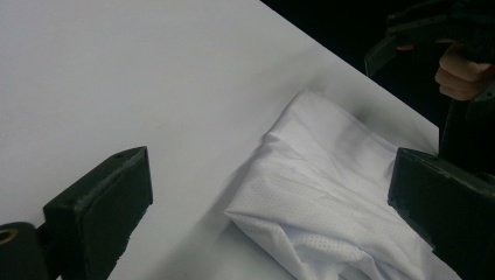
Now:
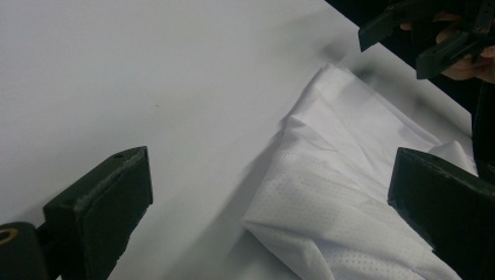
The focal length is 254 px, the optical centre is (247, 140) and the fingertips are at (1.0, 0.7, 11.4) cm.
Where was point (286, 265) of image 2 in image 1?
[261, 246]
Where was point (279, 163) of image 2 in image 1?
[255, 169]
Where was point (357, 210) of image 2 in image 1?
[315, 203]
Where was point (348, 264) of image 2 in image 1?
[307, 242]
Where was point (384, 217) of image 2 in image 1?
[337, 208]
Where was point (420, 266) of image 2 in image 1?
[364, 244]
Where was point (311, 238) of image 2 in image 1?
[278, 223]
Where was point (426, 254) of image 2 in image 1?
[368, 235]
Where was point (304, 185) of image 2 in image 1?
[273, 184]
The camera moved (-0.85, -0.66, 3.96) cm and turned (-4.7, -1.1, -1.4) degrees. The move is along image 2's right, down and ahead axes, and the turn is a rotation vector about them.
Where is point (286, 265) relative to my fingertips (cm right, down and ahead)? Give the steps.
Match in image 1: (261, 246)
Lens distortion: small
With the camera's turn undone = (261, 246) rotated by (4.7, 1.1, 1.4) degrees = (263, 223)
Shift in y = 223 - 265 = -42 px
Pixels from centre = 223 - 140 = 83 px
Depth = (focal length * move down - pixels from centre * move ahead) / shift = (254 * (-0.66) - 83 * 3.96) / (-42) = (-167.64 - 328.68) / (-42) = -496.32 / (-42) = 11.8 cm
Right of the camera = (x - centre x) * depth / focal length = (286 - 247) * 11.8 / 254 = 1.8 cm
Down from the camera = (y - centre y) * depth / focal length = (265 - 140) * 11.8 / 254 = 5.8 cm
Offset = (right, down, depth) - fingertips = (1.8, 5.8, 11.8) - (1.0, 0.7, 11.4) = (0.8, 5.1, 0.4) cm
Between the fingers? no
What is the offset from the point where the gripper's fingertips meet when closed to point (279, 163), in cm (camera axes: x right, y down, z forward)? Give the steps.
Match in image 1: (255, 169)
Lens distortion: small
With the camera's turn undone = (255, 169) rotated by (4.7, 1.1, 1.4) degrees = (259, 148)
Shift in x = 259 - 279 = -20 px
Pixels from centre = 259 - 247 = 12 px
Depth = (focal length * move right - pixels from centre * move ahead) / shift = (254 * (-0.85) - 12 * 3.96) / (-20) = (-215.9 - 47.52) / (-20) = -263.42 / (-20) = 13.2 cm
Right of the camera = (x - centre x) * depth / focal length = (279 - 247) * 13.2 / 254 = 1.7 cm
Down from the camera = (y - centre y) * depth / focal length = (163 - 140) * 13.2 / 254 = 1.2 cm
Offset = (right, down, depth) - fingertips = (1.7, 1.2, 13.2) - (1.0, 0.7, 11.4) = (0.7, 0.5, 1.8) cm
Between the fingers? no
